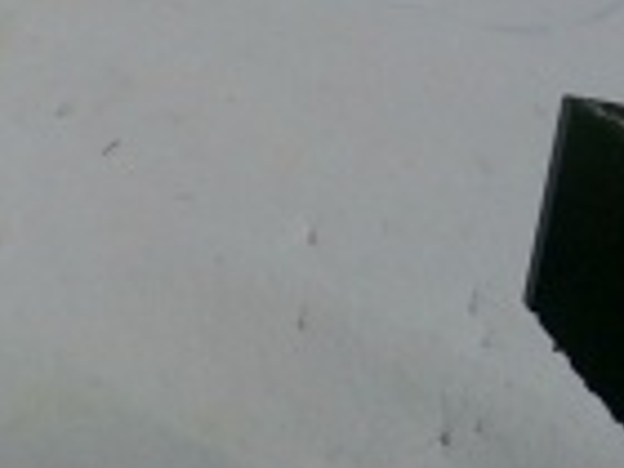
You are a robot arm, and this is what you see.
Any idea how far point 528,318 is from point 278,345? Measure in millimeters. Looks like 41 mm.
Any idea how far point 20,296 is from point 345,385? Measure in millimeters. Looks like 54 mm.
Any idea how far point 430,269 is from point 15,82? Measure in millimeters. Looks like 90 mm.
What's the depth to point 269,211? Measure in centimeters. 17.6 cm.
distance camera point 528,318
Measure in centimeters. I'd estimate 16.8 cm.
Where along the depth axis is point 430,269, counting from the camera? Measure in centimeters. Roughly 17.2 cm from the viewpoint.
